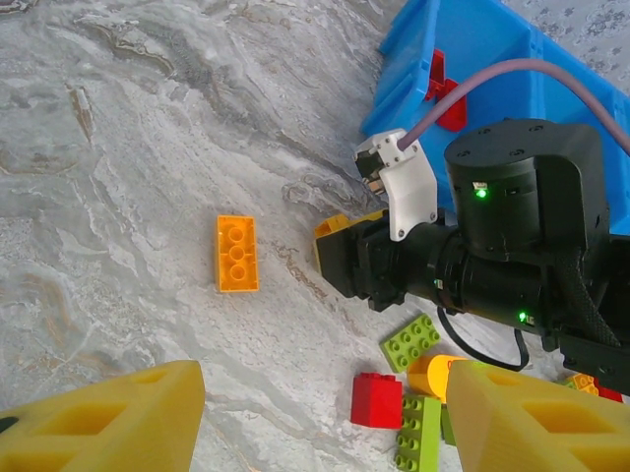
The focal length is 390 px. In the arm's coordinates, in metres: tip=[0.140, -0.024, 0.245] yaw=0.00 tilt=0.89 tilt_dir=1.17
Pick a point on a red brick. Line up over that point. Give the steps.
Red brick: pixel (377, 401)
Going straight down, the gripper lands at: (192, 380)
Error right in the image ≈ 0.147 m
Error up in the image ≈ -0.016 m
Image right, in the arm's axes = (cos(yaw), sin(yaw)) = (cos(0.00), sin(0.00)) = (1.000, 0.000)
Image up, in the arm's axes = (-sin(yaw), cos(yaw)) = (0.000, 1.000)
Move = error right × image right + error up × image up = 0.147 × (1.000, 0.000) + (-0.016) × (0.000, 1.000) = (0.147, -0.016) m
Target = tip + move = (0.140, -0.024) + (0.147, -0.016) = (0.287, -0.040) m
Length of the move = √(0.147² + (-0.016)²) = 0.148 m
Lined up already (within 0.02 m)? 0.148 ≥ 0.02, so no
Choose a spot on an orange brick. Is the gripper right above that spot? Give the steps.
Orange brick: pixel (237, 254)
Going straight down, the gripper lands at: (192, 380)
Error right in the image ≈ 0.023 m
Error up in the image ≈ 0.098 m
Image right, in the arm's axes = (cos(yaw), sin(yaw)) = (cos(0.00), sin(0.00)) = (1.000, 0.000)
Image up, in the arm's axes = (-sin(yaw), cos(yaw)) = (0.000, 1.000)
Move = error right × image right + error up × image up = 0.023 × (1.000, 0.000) + 0.098 × (0.000, 1.000) = (0.023, 0.098) m
Target = tip + move = (0.140, -0.024) + (0.023, 0.098) = (0.163, 0.074) m
Length of the move = √(0.023² + 0.098²) = 0.101 m
Lined up (within 0.02 m)? 0.101 ≥ 0.02, so no
